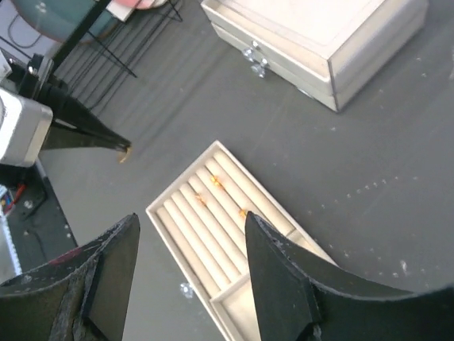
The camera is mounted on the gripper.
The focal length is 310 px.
[INFO] end effector tip to the drawer box @ (197, 215) distance: 24 cm
[INFO] left or right the small crystal knob @ (259, 68): right
